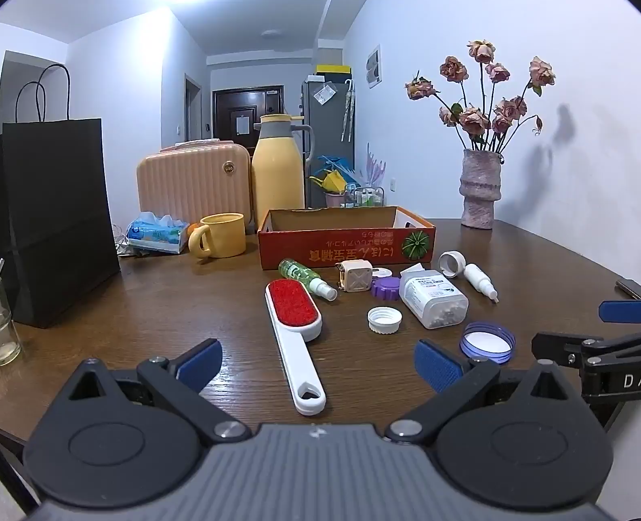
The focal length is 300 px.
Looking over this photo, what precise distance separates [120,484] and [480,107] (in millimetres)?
1383

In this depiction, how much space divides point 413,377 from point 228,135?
191.94 inches

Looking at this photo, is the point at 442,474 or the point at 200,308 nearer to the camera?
the point at 442,474

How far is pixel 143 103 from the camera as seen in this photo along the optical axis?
2.286 metres

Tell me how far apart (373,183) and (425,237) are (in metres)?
2.195

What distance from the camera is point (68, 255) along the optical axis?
38.8cm

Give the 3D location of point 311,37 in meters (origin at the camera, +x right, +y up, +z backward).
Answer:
(-0.121, 3.167, -3.438)

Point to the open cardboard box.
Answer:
[344,244]

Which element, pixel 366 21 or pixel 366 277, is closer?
pixel 366 277

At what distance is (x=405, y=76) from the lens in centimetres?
167.4

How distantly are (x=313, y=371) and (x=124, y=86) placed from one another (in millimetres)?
3297

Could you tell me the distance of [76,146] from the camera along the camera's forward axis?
379 millimetres

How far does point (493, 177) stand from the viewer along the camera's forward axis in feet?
2.493

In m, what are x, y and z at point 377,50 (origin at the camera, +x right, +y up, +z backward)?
(0.478, 1.766, -2.057)

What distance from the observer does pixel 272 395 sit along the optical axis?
254mm

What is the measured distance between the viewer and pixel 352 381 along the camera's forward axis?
27.4cm

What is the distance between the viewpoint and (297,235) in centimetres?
51.3

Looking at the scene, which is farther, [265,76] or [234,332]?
[265,76]
